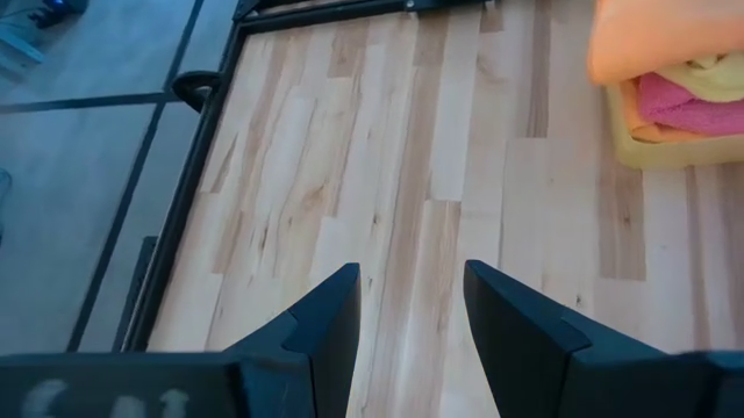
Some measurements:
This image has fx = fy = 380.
Judging by eye, the orange fabric at [652, 34] is 30.9 cm from the camera.
In the pointing direction, the distance still to close between the jaws and the cloth at [670, 108] is 25.9 cm.
To aim directly at the orange fabric at [652, 34], the end effector must shift, in its own camera frame, up.
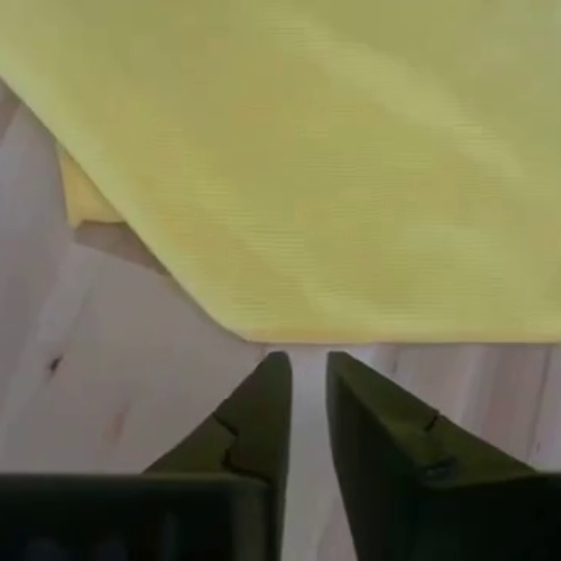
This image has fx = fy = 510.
Judging by eye, the yellow towel at [401, 170] is 22.9 cm from the camera.
To aim directly at the yellow towel at [401, 170], the end effector must shift, in its own camera frame, up.
